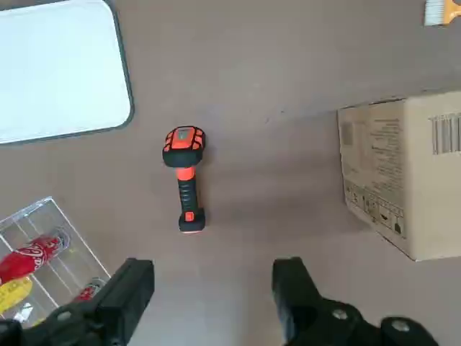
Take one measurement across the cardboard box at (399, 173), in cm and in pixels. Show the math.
Real size ≈ 19.5 cm
Endpoints: (399, 99), (399, 248)
Size in the image = 248 − 99 = 149 px
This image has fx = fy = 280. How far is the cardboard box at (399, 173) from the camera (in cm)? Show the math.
Depth = focal length × real size ÷ size in the image = 280 × 19.5 ÷ 149 = 36.6 cm
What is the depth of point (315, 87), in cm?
53.3
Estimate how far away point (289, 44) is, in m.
0.520
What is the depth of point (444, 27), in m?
0.508
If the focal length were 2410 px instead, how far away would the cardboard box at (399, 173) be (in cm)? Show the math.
Depth = focal length × real size ÷ size in the image = 2410 × 19.5 ÷ 149 = 315.4 cm
